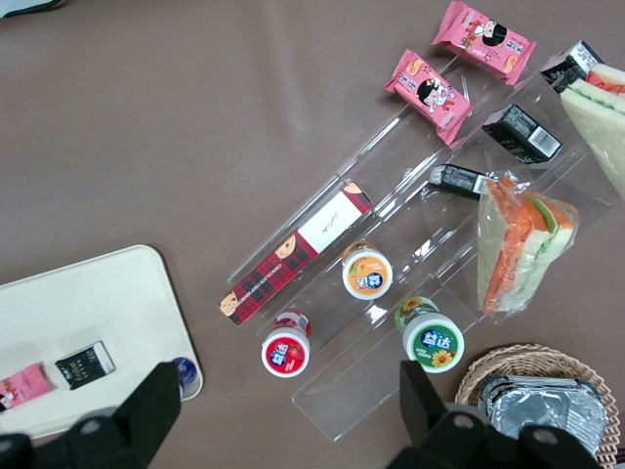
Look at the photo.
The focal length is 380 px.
**gap between jaw tips and the sandwich at (607, 116)?**
That's about 0.387 meters.

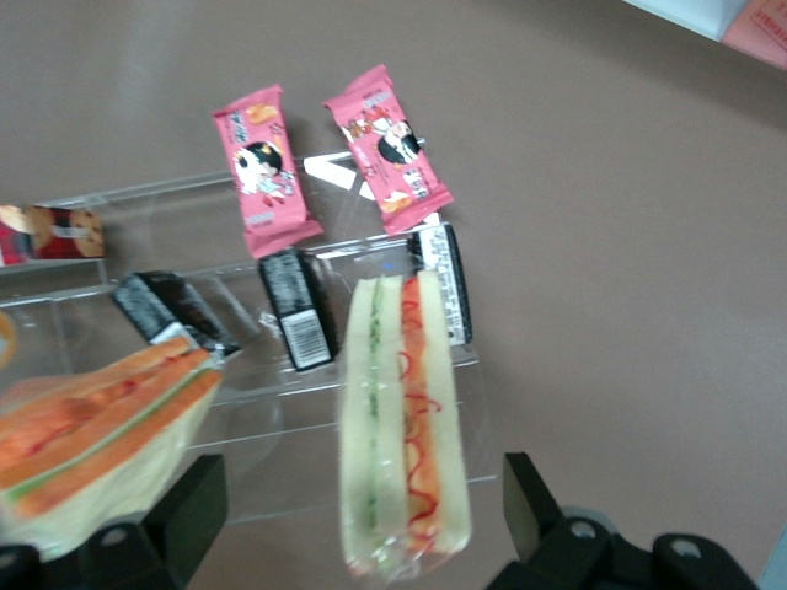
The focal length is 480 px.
**gap between jaw tips and the orange-and-green layered sandwich wedge at (100, 419)?**
That's about 0.137 meters.

